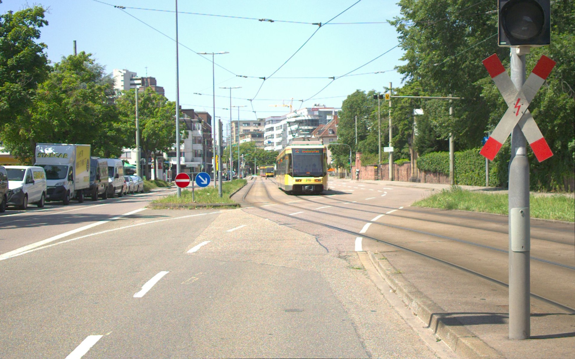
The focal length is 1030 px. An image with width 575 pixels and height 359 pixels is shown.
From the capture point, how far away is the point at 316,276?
14.3 metres

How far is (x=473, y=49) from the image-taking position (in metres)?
53.0

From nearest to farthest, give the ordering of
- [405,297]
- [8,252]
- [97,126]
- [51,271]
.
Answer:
1. [405,297]
2. [51,271]
3. [8,252]
4. [97,126]

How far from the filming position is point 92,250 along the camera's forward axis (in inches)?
749

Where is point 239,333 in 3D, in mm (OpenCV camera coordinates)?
(-412, 1405, 9218)

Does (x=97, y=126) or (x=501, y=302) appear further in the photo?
(x=97, y=126)

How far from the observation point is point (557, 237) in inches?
800

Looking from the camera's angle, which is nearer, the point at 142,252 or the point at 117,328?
the point at 117,328

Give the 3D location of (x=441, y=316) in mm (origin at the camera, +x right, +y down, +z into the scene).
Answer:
(1446, 1291, 9496)

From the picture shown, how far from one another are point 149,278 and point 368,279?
2978 millimetres

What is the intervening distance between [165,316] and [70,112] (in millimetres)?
49702

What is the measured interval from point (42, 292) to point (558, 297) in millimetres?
6140

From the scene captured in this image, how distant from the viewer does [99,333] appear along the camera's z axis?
30.8 ft

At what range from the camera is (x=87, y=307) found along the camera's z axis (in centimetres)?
1120

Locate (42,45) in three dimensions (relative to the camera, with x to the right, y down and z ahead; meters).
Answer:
(-12.25, -6.55, 51.70)

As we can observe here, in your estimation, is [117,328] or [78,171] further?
[78,171]

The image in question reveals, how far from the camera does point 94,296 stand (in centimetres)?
1207

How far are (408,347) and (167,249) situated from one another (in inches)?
430

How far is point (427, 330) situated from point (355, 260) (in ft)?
22.7

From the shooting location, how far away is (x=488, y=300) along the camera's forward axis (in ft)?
35.1

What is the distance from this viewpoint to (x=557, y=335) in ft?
27.1

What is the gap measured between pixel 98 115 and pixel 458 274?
1930 inches

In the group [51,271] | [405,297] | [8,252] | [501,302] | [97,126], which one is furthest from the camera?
[97,126]
